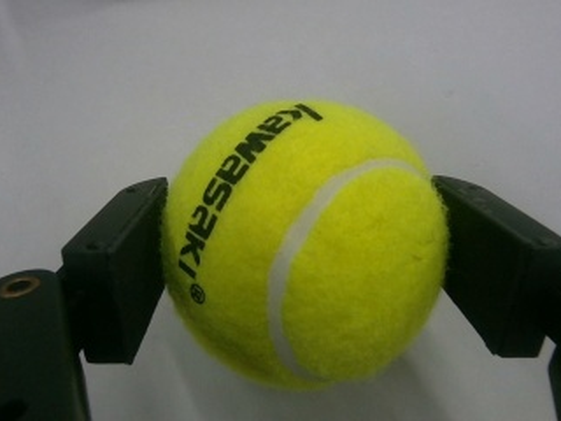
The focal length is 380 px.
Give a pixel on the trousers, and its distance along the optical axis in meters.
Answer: The camera can't see the trousers from here.
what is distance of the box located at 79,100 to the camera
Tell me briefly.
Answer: I can't find the box in this picture.
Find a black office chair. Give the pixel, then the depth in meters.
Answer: I can't spot any black office chair.
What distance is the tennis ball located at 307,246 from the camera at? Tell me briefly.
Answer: I'd estimate 0.068 meters.
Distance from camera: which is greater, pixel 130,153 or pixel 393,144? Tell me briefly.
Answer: It would be pixel 130,153.
